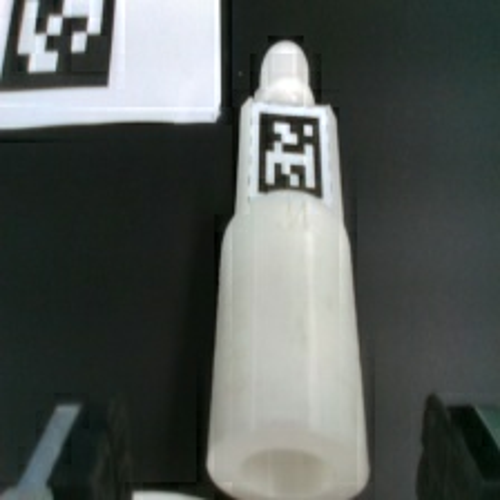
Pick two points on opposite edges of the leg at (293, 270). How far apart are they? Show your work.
Physical size ≈ 3.9 cm
Endpoints: (219, 270), (351, 270)
Apparent size = 351 - 219 = 132 px
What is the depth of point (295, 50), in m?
0.138
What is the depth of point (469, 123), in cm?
16.0
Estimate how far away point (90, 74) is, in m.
0.159
